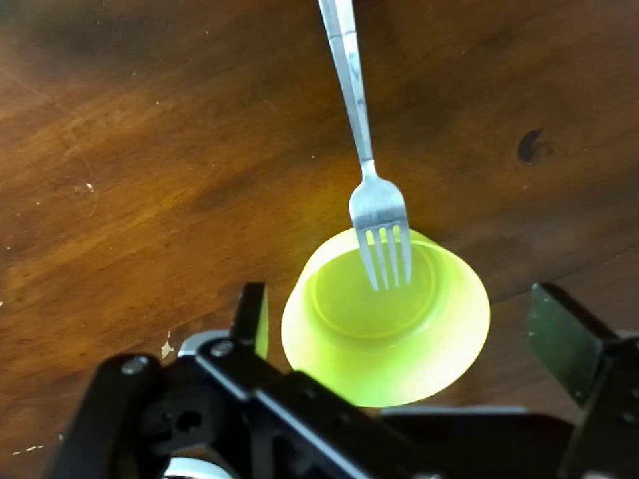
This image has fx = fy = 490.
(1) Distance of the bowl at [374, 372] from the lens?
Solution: 29.8 centimetres
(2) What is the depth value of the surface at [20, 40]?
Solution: 24.2 centimetres
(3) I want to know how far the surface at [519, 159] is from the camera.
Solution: 28.9 centimetres
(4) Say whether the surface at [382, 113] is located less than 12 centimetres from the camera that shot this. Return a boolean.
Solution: false
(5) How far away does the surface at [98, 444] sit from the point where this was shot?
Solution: 8.3 centimetres
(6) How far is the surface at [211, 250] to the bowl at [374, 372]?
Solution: 12.6 centimetres
